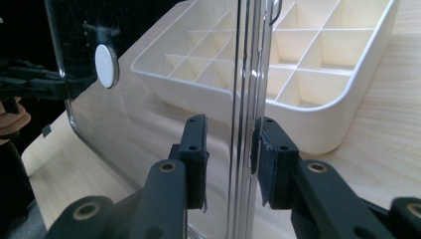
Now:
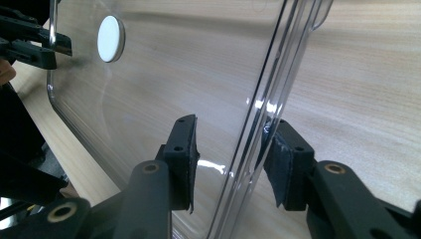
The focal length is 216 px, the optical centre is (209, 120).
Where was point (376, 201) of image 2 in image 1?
on the gripper
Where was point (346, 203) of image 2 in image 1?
on the gripper
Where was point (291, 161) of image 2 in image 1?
on the gripper
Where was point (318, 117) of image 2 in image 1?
out of view
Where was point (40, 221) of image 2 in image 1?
on the gripper
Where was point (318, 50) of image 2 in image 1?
[281, 214]
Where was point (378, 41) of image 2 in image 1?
hidden
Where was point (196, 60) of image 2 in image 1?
hidden
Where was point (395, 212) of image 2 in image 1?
on the gripper
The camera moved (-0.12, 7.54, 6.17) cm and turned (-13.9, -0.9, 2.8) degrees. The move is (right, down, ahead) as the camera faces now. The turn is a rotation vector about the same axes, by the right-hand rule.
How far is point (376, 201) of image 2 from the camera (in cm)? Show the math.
In image 1: it moves with the camera, so can't triangulate
Estimated depth ≈ 5.4 cm
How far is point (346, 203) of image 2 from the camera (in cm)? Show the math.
In image 1: it moves with the camera, so can't triangulate
Estimated depth ≈ 5.3 cm
